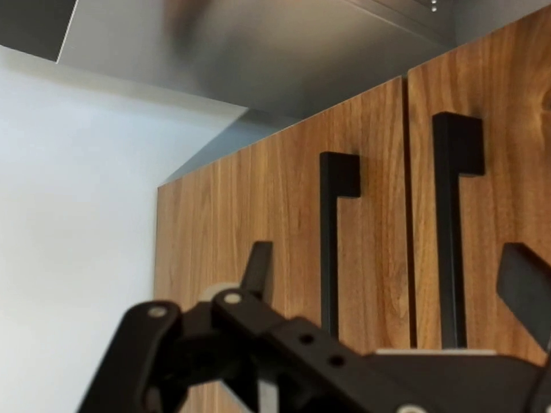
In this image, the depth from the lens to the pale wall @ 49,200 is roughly 0.732m.
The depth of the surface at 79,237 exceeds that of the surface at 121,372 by 0.658m.
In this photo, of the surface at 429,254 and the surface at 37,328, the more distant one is the surface at 37,328.
